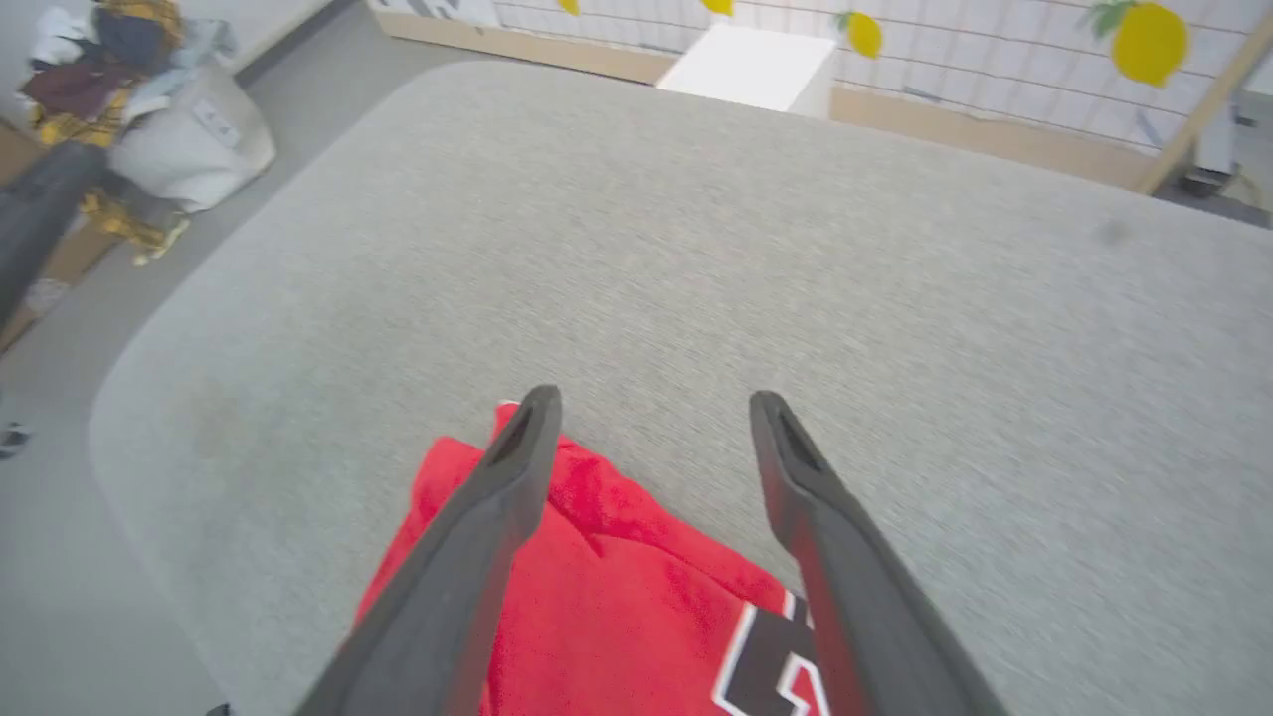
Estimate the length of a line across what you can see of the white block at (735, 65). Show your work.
Physical span ≈ 24.9 cm
Opposite edges: (681, 58), (833, 79)
Span in the image = √((833 - 681)² + (79 - 58)²) = 153 px
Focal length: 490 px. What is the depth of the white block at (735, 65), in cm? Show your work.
Depth = focal length × physical span / span in the image = 490 × 24.9 / 153 = 79.7 cm
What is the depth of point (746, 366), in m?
0.241
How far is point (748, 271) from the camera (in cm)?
27.0
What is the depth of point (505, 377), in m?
0.272
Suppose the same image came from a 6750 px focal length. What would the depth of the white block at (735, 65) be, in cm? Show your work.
Depth = focal length × physical span / span in the image = 6750 × 24.9 / 153 = 1098.5 cm
